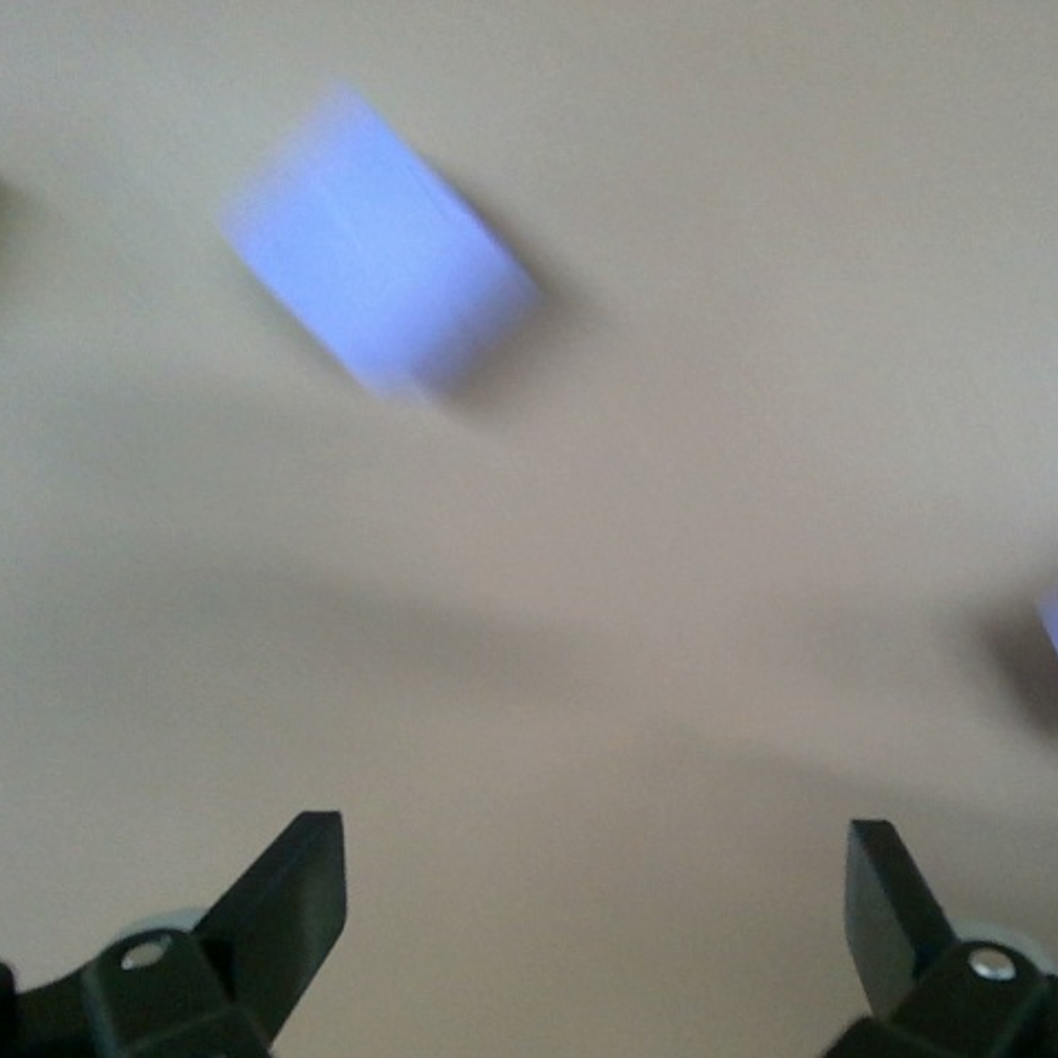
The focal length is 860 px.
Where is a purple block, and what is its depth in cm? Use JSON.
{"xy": [351, 230], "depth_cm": 25.5}
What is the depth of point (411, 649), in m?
0.334
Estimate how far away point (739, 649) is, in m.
0.328
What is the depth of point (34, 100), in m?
0.314
